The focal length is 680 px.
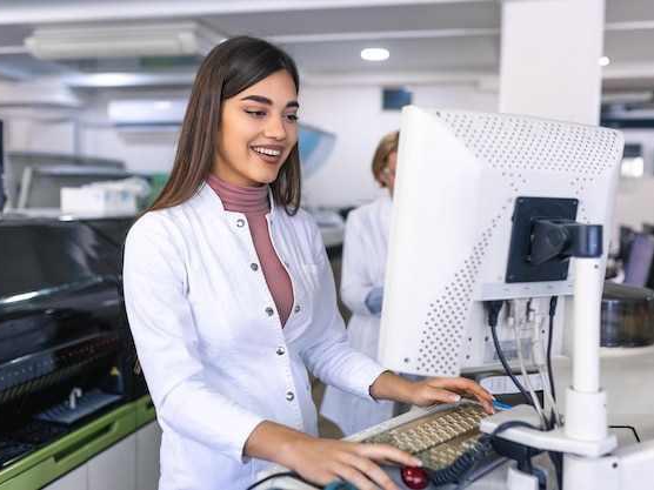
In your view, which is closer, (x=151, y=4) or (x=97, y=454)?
(x=97, y=454)

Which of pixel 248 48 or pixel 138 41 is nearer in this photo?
pixel 248 48

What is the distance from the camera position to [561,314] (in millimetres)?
1077

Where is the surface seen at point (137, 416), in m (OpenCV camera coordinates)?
(-0.58, 0.52, 2.08)

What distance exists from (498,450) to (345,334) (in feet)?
1.80

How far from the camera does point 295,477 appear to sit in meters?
0.93

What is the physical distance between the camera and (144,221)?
3.94 feet

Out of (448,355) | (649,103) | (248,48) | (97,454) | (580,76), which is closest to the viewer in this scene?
(448,355)

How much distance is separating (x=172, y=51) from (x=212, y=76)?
257 centimetres

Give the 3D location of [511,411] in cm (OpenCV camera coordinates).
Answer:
(27, 24, 99)

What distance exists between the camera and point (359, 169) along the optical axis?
567 centimetres

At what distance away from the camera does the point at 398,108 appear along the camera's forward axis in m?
5.60

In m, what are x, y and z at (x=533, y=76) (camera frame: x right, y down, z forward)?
(0.93, -0.76, 3.04)

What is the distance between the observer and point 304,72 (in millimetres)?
5354

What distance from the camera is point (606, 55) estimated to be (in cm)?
447

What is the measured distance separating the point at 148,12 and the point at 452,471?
3.06 m

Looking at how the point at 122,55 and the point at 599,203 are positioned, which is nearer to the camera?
the point at 599,203

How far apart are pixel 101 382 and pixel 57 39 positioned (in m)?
2.37

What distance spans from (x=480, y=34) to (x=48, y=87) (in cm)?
383

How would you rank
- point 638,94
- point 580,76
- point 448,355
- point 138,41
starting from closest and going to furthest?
point 448,355, point 580,76, point 138,41, point 638,94

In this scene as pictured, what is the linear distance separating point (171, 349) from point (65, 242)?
118cm

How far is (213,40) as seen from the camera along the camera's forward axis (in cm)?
378

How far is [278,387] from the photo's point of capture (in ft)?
4.26
